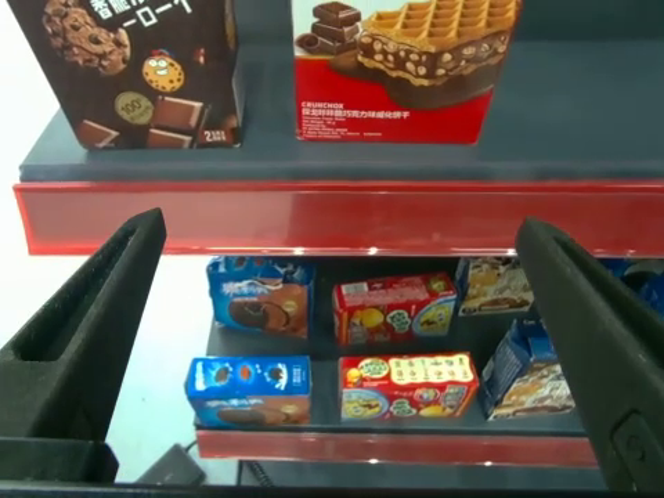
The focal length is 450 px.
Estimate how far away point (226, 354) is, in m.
0.576
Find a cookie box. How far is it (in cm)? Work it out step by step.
Location: (132, 69)
Edges: (46, 75), (233, 75)
Apparent size = 233 − 46 = 187 px
Actual size ≈ 8.4 cm
Distance from the camera = focal length × actual size / apparent size = 450 × 8.4 / 187 = 20.2 cm
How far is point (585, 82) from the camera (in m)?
0.276
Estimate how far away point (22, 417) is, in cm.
6.9
